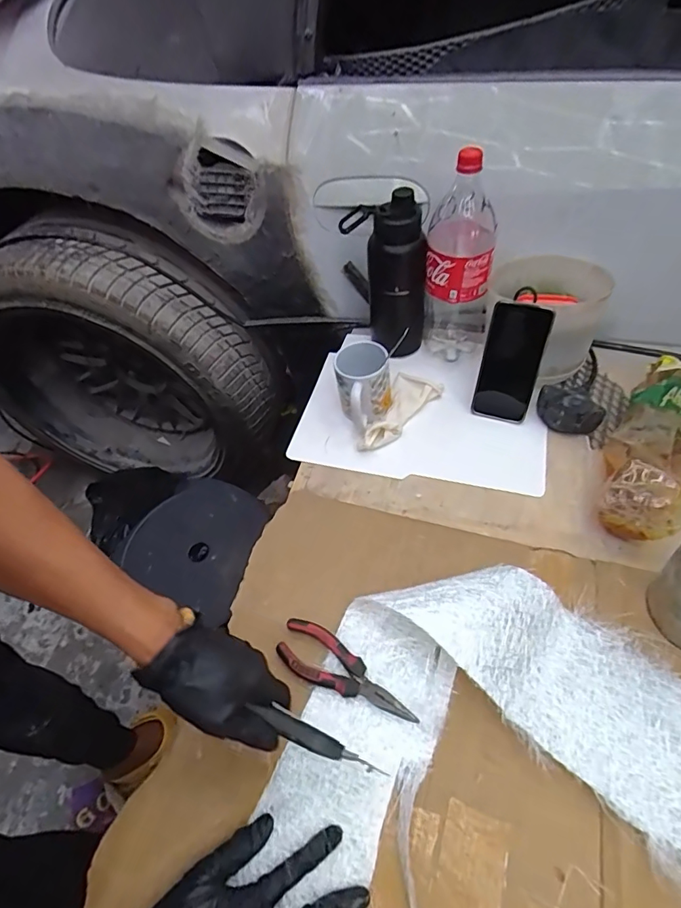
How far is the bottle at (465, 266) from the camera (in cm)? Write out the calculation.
Edge pixels: (464, 146), (457, 358)
Actual span ≈ 31.8 cm
Span in pixels = √((464 - 457)² + (358 - 146)²) = 212 px
Focal length ≈ 470 px
Distance from the camera = focal length × actual span / span in pixels = 470 × 31.8 / 212 = 70.5 cm
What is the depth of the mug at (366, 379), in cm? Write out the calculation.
Edge pixels: (359, 341), (365, 429)
Actual span ≈ 13.3 cm
Span in pixels = √((365 - 359)² + (429 - 341)²) = 88 px
Distance from the camera = focal length × actual span / span in pixels = 470 × 13.3 / 88 = 71.0 cm
